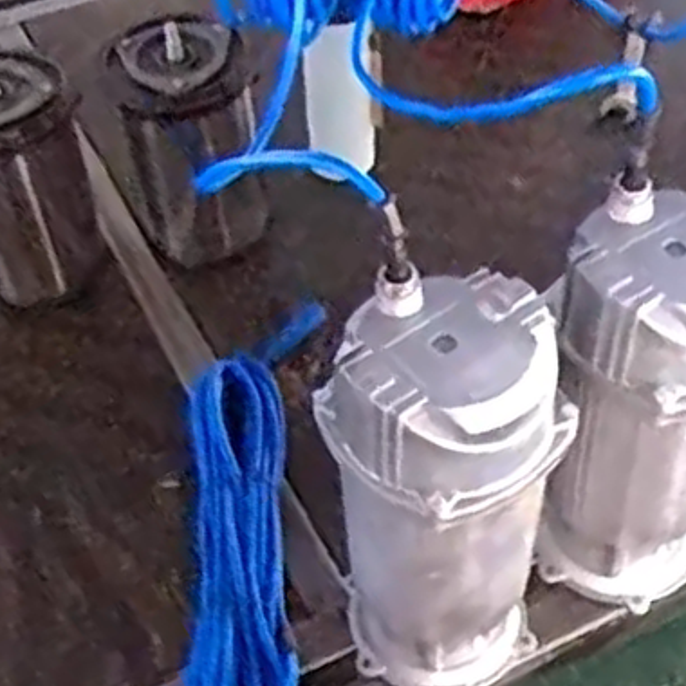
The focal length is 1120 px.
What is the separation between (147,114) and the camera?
979mm

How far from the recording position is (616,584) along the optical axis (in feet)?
2.734

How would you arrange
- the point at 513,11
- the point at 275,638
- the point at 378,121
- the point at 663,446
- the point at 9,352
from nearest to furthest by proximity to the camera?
1. the point at 663,446
2. the point at 275,638
3. the point at 9,352
4. the point at 378,121
5. the point at 513,11

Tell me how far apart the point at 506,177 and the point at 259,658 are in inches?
22.52

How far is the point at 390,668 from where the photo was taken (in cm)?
78.6

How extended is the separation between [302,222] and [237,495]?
1.038 feet

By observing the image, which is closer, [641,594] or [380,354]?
[380,354]

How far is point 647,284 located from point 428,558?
199mm

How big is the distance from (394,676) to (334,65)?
59.1cm

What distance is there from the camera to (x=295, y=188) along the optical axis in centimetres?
104.5

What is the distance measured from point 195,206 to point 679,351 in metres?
0.553

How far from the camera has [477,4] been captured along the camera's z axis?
136.1cm

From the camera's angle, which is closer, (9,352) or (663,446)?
(663,446)

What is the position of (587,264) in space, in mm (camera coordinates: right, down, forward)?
(143, -46, 661)

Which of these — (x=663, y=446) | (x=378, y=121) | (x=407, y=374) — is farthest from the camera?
(x=378, y=121)

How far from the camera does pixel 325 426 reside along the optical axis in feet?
2.144

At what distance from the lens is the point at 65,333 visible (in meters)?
1.050

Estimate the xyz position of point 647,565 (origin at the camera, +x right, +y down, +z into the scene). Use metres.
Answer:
(0.225, 0.165, 0.830)

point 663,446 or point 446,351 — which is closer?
point 446,351

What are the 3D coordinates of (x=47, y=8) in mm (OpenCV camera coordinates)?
(-377, -427, 1441)

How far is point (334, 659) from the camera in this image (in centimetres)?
82.1

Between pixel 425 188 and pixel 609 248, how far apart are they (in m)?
0.495

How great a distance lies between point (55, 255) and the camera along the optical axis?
1.072m
